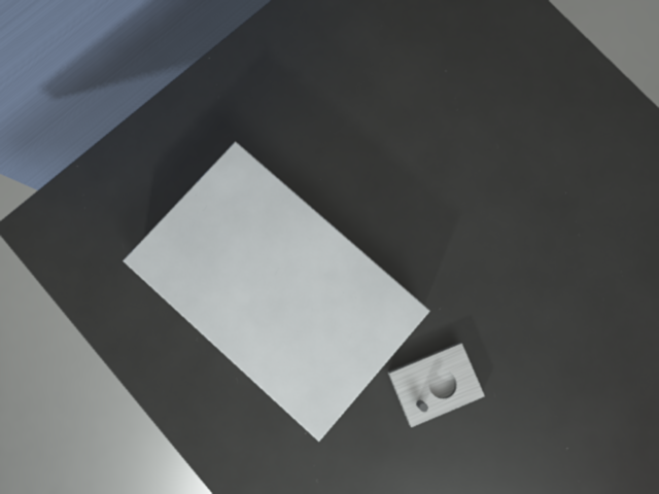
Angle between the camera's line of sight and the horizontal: 82 deg
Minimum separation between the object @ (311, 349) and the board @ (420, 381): 1 cm
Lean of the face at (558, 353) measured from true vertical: 90 deg
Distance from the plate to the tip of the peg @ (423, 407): 2 cm
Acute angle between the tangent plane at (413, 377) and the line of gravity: 90 deg
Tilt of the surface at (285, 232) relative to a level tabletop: 0 deg
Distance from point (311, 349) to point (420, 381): 10 cm
